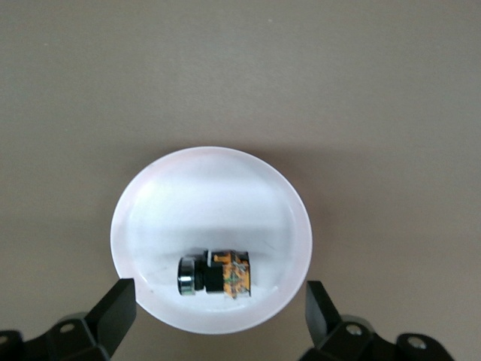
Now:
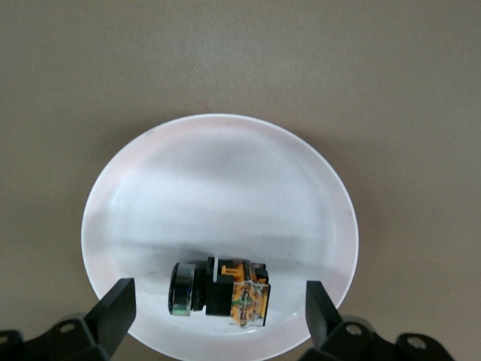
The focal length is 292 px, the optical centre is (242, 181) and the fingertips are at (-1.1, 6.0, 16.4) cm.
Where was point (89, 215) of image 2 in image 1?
[114, 229]
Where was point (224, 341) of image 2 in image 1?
[224, 314]
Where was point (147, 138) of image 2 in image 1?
[150, 170]
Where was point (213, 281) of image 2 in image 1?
[208, 266]
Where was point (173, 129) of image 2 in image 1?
[167, 161]
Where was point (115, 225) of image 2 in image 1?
[133, 235]
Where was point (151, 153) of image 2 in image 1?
[153, 180]
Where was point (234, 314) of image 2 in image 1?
[226, 289]
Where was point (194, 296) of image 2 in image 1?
[196, 280]
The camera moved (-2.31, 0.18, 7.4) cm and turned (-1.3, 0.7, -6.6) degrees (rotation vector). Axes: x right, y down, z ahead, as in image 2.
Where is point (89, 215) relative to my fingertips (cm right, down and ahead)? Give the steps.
Match in image 1: (114, 229)
Lens distortion: small
Without the rotation = (114, 229) rotated by (1.3, -0.7, 6.6) degrees = (106, 207)
Shift in x = 106 - 89 = 17 px
Pixels from centre = 106 - 242 = -136 px
Depth = (focal length * move right - pixels from centre * move ahead) / shift = (292 * (-2.31) - (-136) * 7.4) / 17 = (-674.52 - (-1006.4)) / 17 = 331.88 / 17 = 19.5 cm
Right of the camera = (x - centre x) * depth / focal length = (89 - 242) * 19.5 / 292 = -10.2 cm
Down from the camera = (y - centre y) * depth / focal length = (215 - 181) * 19.5 / 292 = 2.3 cm
From the fingertips = (right, down, depth) - fingertips = (-10.2, 2.3, 19.5) - (-1.1, 6.0, 16.4) = (-9.1, -3.7, 3.1) cm
Between the fingers? no
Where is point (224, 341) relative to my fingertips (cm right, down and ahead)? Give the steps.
Match in image 1: (224, 314)
Lens distortion: small
Without the rotation = (224, 314) rotated by (1.3, -0.7, 6.6) degrees = (206, 303)
Shift in y = 303 - 341 = -38 px
Pixels from centre = 303 - 181 = 122 px
Depth = (focal length * move down - pixels from centre * move ahead) / shift = (292 * 0.18 - 122 * 7.4) / (-38) = (52.56 - 902.8) / (-38) = -850.24 / (-38) = 22.4 cm
Right of the camera = (x - centre x) * depth / focal length = (224 - 242) * 22.4 / 292 = -1.4 cm
Down from the camera = (y - centre y) * depth / focal length = (341 - 181) * 22.4 / 292 = 12.3 cm
From the fingertips = (right, down, depth) - fingertips = (-1.4, 12.3, 22.4) - (-1.1, 6.0, 16.4) = (-0.3, 6.3, 6.0) cm
Between the fingers? no
